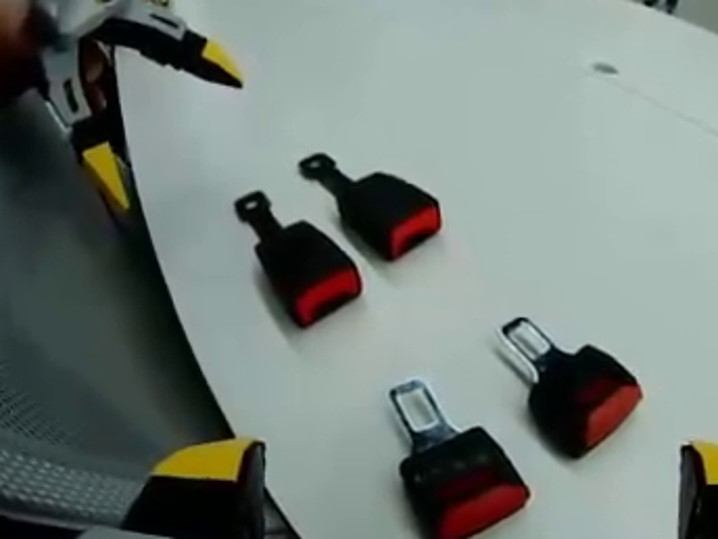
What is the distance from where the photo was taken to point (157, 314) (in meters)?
0.330

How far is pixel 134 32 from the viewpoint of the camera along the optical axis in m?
0.273

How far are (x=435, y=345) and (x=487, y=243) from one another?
9.9cm

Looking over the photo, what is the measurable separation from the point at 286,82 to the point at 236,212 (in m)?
0.281

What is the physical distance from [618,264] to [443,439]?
189 mm

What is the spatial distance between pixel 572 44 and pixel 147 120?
0.673 m

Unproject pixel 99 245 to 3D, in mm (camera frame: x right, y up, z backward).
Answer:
(-267, 18, -395)

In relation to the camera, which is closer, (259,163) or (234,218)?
(234,218)

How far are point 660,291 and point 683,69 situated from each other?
534 mm

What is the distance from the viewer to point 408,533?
0.197 metres

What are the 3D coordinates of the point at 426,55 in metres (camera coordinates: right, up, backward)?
(0.089, 0.313, -0.591)

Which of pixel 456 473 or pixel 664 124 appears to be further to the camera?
pixel 664 124

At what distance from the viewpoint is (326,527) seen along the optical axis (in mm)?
204

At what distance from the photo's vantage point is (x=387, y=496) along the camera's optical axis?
212 millimetres

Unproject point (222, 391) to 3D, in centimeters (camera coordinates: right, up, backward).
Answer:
(-8.9, -7.7, -26.6)

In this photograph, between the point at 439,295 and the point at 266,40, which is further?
the point at 266,40

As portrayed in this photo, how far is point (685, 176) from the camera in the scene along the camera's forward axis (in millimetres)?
351

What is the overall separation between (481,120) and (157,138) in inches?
15.63

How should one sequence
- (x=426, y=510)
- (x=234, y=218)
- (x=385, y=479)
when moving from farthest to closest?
(x=234, y=218) → (x=385, y=479) → (x=426, y=510)

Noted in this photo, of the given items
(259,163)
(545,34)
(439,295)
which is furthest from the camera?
(545,34)

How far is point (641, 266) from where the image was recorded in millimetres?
285

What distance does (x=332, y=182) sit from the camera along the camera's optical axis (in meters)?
0.376

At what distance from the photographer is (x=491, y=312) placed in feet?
0.921
